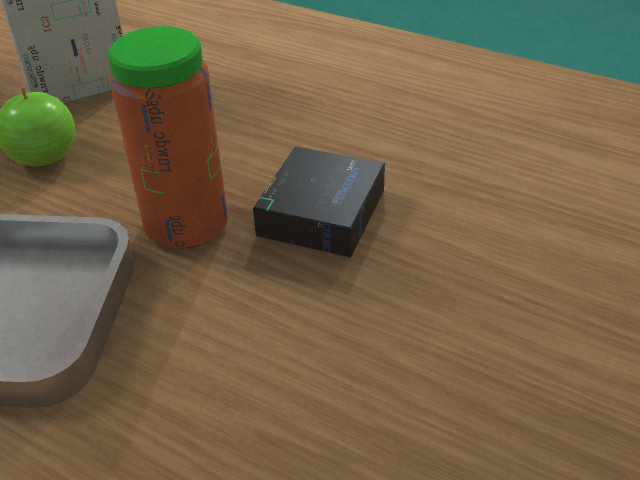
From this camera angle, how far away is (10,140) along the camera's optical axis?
0.610m

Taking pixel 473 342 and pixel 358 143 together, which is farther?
pixel 358 143

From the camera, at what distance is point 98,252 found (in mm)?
557

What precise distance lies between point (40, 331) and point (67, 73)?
0.297 m

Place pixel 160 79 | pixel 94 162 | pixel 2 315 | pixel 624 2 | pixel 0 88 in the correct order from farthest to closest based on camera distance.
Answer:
pixel 624 2, pixel 0 88, pixel 94 162, pixel 2 315, pixel 160 79

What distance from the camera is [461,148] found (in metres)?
0.648

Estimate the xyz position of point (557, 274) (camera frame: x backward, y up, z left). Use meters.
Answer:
(-0.531, -0.024, -0.162)

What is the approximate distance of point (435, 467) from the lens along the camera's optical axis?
42.1cm

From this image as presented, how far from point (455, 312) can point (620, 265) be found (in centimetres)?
12.6

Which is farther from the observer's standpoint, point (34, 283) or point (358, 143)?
point (358, 143)

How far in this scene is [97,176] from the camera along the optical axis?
632mm

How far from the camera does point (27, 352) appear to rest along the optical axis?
48.7cm

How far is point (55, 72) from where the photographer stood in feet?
2.296

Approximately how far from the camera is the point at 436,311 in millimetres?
508

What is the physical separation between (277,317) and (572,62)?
2087 millimetres

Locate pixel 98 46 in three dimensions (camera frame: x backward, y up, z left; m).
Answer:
(-0.704, 0.175, 0.200)

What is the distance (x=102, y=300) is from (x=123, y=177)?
0.167 meters

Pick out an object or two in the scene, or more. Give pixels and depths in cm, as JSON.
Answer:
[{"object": "jar", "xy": [169, 134], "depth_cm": 49.2}]
